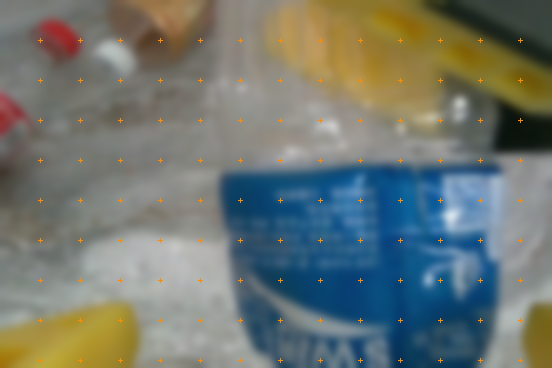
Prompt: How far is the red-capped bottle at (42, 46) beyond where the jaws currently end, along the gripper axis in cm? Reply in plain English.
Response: Ignoring sideways offset, the red-capped bottle at (42, 46) is ahead of the fingertips along the gripper's pointing direction by 24.9 cm.

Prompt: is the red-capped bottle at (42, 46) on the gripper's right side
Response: no

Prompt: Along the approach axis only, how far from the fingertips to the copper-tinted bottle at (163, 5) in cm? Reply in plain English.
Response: Along the tool axis, the copper-tinted bottle at (163, 5) sits beyond the tool tip by 28.6 cm.

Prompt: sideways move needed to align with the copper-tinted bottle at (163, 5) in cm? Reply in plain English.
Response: The TCP must translate sideways to align with the copper-tinted bottle at (163, 5), by 13.9 cm to the left.

